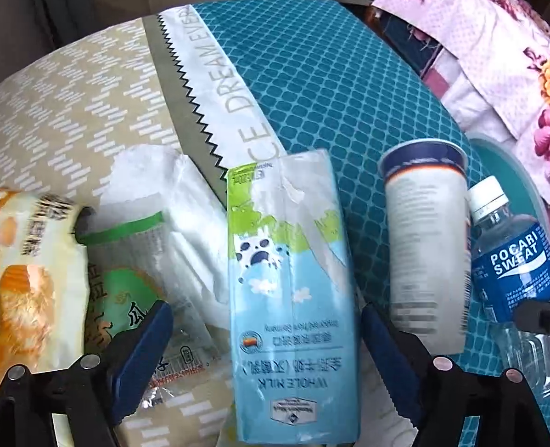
From where this photo was taken, how far away is the point at (471, 122), in metres? Reply in plain English. From the viewpoint of this photo, the point at (471, 122) is 0.443m away.
From where this photo was taken, how far away is the milk carton at (291, 302), in metres? Reply in plain English. From the viewpoint of this photo, the milk carton at (291, 302) is 0.093m away.
From where this photo was taken, how far away is the point at (399, 333), in metres? Reply in plain English. From the viewpoint of this photo, the point at (399, 333) is 0.086m away.
From where this photo was taken, how far away is the point at (128, 156), in metres? Reply in plain English. From the viewpoint of this photo, the point at (128, 156) is 0.160m away.
From where this photo was taken, how far away is the point at (279, 362), in metres? Reply in plain English. From the viewpoint of this photo, the point at (279, 362) is 0.087m away.
From where this photo was taken, how far away is the point at (147, 181), in metres? Reply in plain English. From the viewpoint of this photo, the point at (147, 181) is 0.153m away.
depth from camera for the point at (209, 173)
(Unit: metres) Reply in plain English. The camera depth at the point at (209, 173) is 0.166m.
